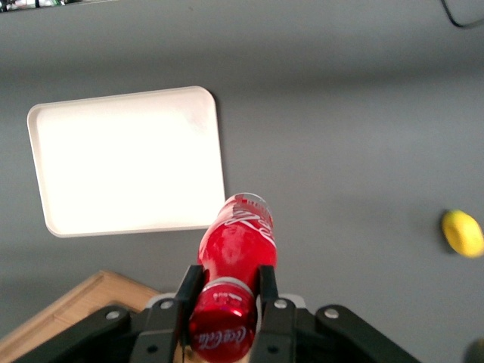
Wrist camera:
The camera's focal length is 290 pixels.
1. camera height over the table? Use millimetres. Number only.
557
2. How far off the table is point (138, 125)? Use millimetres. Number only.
0
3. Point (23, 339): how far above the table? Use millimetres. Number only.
177
